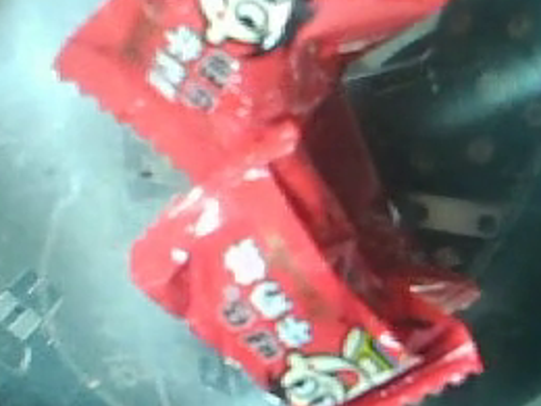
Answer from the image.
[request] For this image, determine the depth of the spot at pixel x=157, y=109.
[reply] It's 11.9 centimetres away.
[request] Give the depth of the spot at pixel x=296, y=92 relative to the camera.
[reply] The depth is 11.3 centimetres.
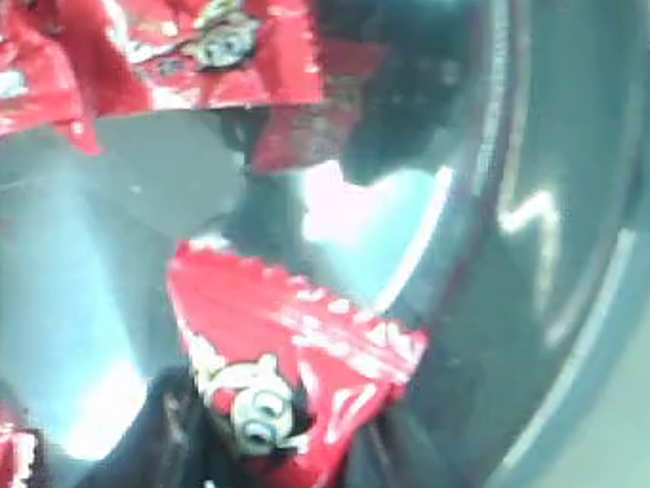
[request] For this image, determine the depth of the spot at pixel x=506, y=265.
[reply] It's 16.3 centimetres away.
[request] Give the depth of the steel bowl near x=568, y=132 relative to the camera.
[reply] The depth is 14.8 centimetres.
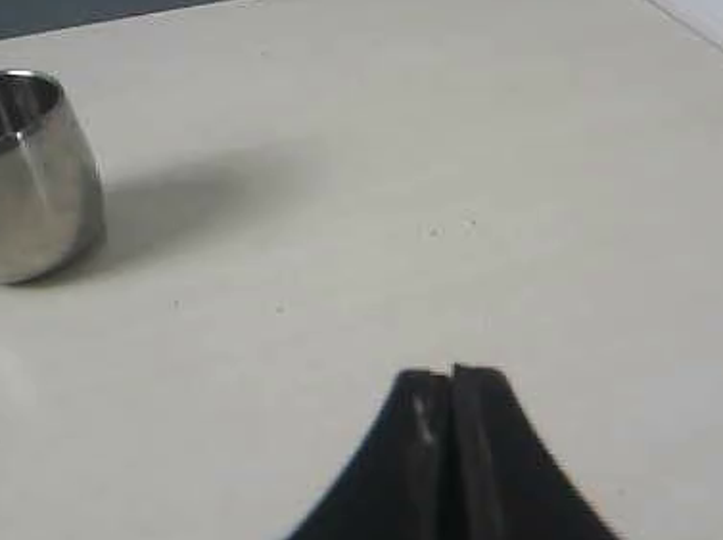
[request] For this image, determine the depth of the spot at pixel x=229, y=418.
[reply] It's 36.2 centimetres away.
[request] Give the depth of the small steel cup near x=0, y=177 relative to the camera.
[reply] The depth is 39.7 centimetres.
